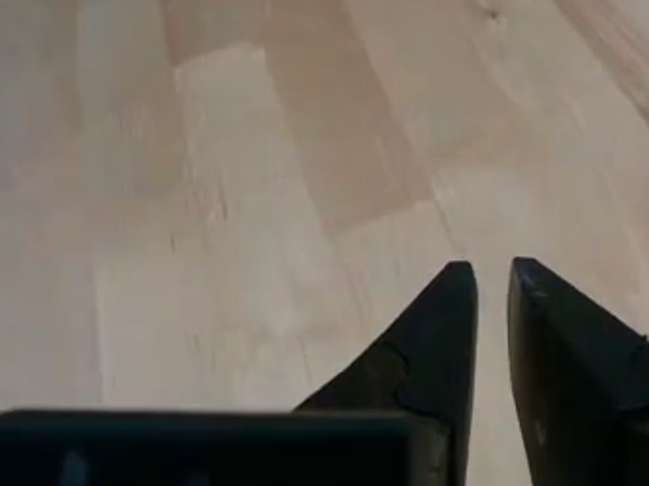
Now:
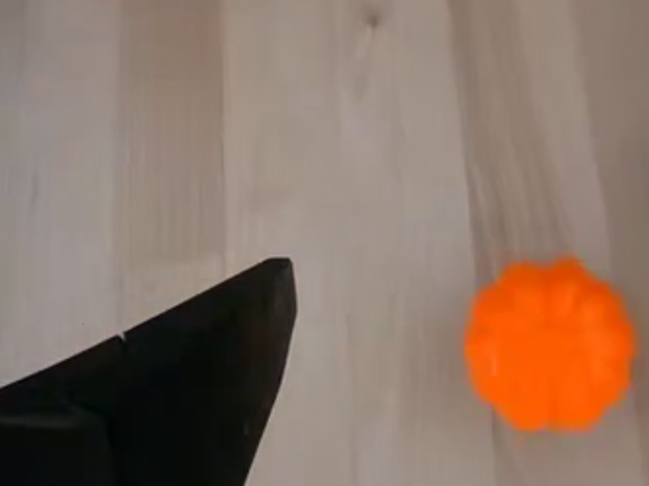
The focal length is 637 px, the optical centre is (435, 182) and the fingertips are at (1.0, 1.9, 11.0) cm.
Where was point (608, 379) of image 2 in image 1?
out of view
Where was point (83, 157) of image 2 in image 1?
[265, 165]
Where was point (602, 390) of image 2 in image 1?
out of view
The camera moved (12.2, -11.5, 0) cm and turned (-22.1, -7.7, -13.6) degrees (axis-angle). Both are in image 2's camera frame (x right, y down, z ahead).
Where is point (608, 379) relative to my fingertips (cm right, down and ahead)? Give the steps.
Match in image 1: out of view, so can't triangulate
Depth by eye ≈ 18.0 cm
Right of the camera = (x - centre x) · depth / focal length = (608 - 435) · 18.0 / 637 = 4.9 cm
Down from the camera = (y - centre y) · depth / focal length = (379 - 182) · 18.0 / 637 = 5.6 cm
From the fingertips = (right, down, depth) - fingertips = (4.9, 5.6, 18.0) - (1.0, 1.9, 11.0) = (3.9, 3.7, 7.0) cm
Between the fingers? no
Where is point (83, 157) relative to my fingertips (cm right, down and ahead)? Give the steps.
Match in image 1: (265, 165)
Lens distortion: small
With the camera's turn undone = (265, 165) rotated by (22.1, 7.7, 13.6) degrees = (382, -125)
Shift in x = 382 - 83 = 299 px
Pixels from centre = 382 - 435 = -53 px
Depth = (focal length · move right - pixels from centre · move ahead) / shift = (637 · 12.2 - (-53) · 0) / 299 = (7771.4 - 0) / 299 = 7771.4 / 299 = 26.0 cm
Right of the camera = (x - centre x) · depth / focal length = (83 - 435) · 26.0 / 637 = -14.4 cm
Down from the camera = (y - centre y) · depth / focal length = (157 - 182) · 26.0 / 637 = -1.0 cm
From the fingertips = (right, down, depth) - fingertips = (-14.4, -1.0, 26.0) - (1.0, 1.9, 11.0) = (-15.4, -2.9, 15.0) cm
Between the fingers? no
